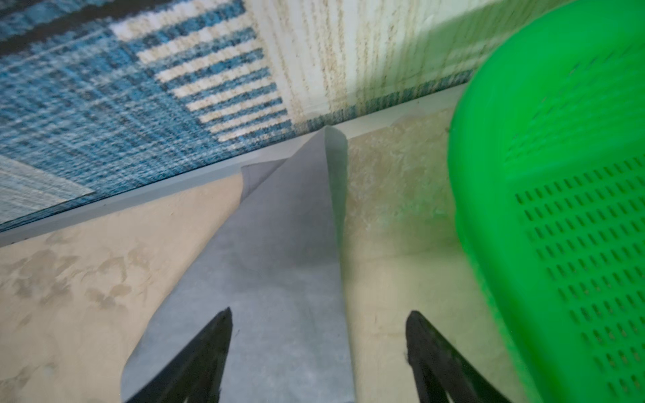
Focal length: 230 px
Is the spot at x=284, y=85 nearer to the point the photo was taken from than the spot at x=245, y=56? No
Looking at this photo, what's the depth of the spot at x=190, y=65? 14.3 cm
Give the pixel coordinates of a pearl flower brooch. Not in frame
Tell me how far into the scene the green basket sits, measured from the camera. 15.6 cm
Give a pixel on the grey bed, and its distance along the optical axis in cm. Not visible
